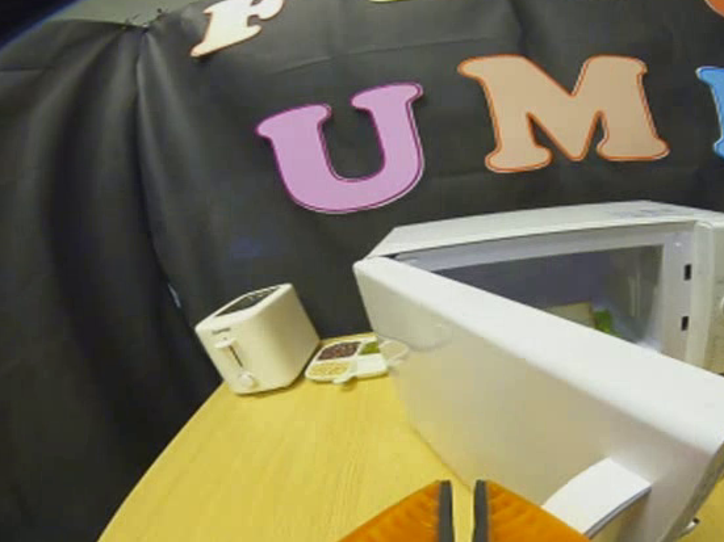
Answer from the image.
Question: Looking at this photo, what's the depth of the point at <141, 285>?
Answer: around 0.781 metres

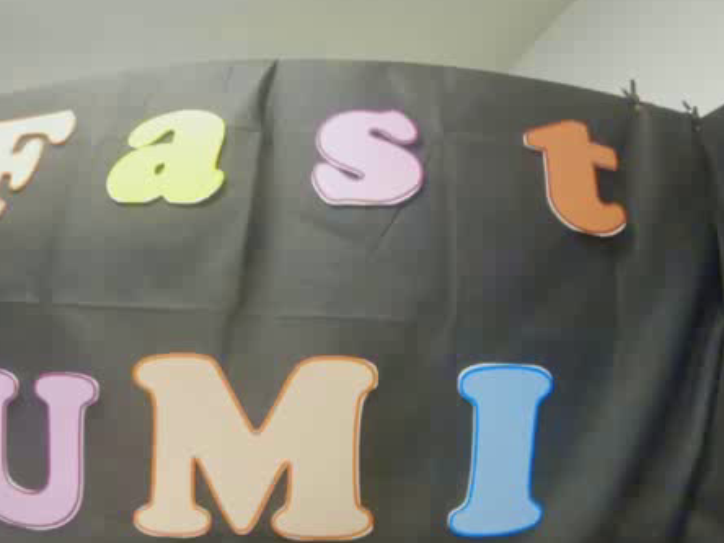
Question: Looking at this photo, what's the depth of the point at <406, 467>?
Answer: around 0.738 metres

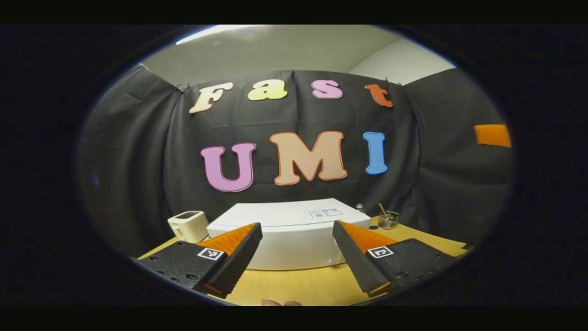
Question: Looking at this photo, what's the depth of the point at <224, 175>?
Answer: around 0.639 metres

